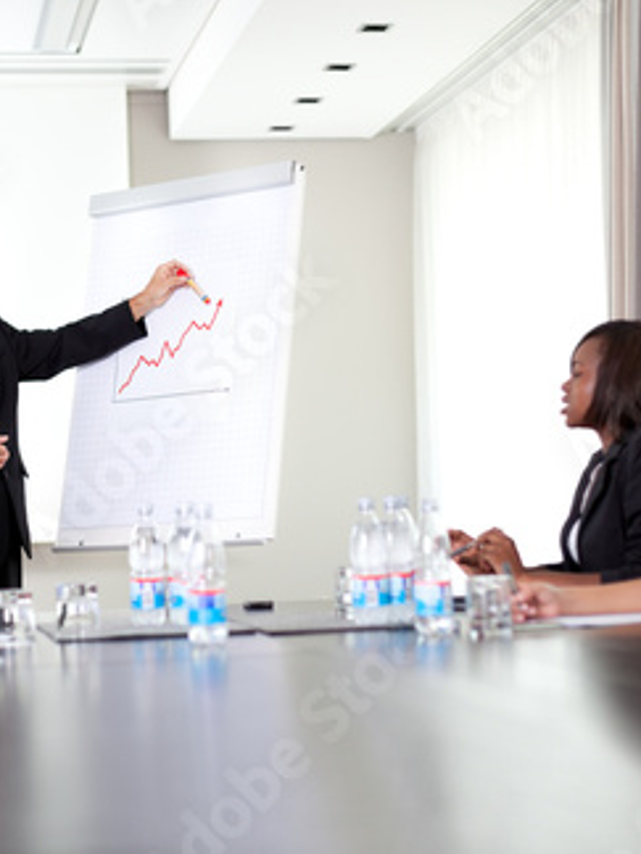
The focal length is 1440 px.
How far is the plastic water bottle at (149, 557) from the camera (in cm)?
300.6
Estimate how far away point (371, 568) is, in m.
2.828
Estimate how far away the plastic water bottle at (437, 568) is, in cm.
259.0
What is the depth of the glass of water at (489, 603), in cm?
254.5
